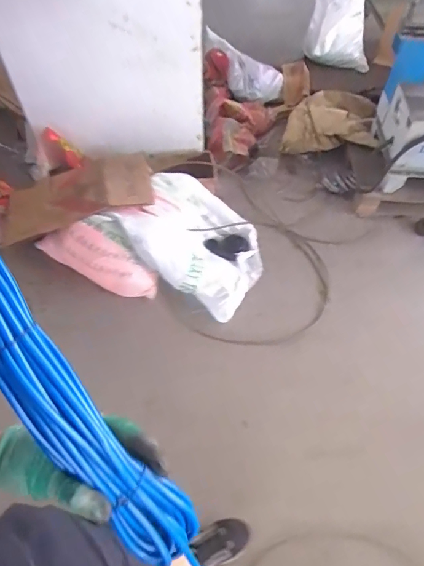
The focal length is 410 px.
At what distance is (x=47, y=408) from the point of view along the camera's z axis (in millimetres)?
336

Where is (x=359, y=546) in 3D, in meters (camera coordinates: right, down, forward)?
(0.414, 0.741, 1.145)

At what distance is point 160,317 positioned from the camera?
1.668 meters

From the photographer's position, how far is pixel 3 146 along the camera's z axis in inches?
83.22

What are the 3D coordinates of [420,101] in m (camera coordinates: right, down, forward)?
(0.825, -0.718, 1.610)

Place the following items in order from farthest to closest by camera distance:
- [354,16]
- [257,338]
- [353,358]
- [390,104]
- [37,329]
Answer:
[354,16], [390,104], [257,338], [353,358], [37,329]

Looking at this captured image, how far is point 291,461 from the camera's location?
1258 millimetres

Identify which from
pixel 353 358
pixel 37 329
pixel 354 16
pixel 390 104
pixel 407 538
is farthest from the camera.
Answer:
pixel 354 16

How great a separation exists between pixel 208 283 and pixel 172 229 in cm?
26.9

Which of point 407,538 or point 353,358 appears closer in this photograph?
point 407,538

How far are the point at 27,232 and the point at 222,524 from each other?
55.65 inches

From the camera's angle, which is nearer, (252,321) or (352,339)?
(352,339)

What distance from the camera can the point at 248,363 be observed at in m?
1.529

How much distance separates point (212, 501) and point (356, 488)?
42.6 cm

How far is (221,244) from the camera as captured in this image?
5.864 ft

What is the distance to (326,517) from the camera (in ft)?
3.922

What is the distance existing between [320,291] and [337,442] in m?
0.625

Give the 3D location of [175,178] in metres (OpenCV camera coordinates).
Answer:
(-0.159, -0.456, 1.773)

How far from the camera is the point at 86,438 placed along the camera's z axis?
0.350m

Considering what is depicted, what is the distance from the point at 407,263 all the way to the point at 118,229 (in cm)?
139.6

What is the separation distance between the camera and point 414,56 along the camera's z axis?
5.379ft

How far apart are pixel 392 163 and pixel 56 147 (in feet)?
4.674

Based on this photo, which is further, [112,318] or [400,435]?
[112,318]
